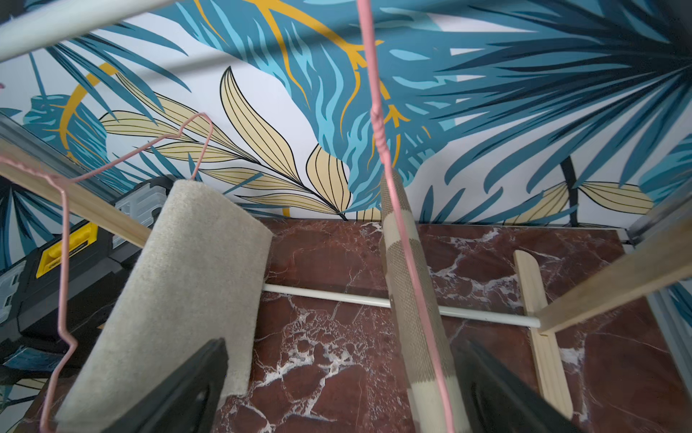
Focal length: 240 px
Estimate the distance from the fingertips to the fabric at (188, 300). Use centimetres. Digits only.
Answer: 32.9
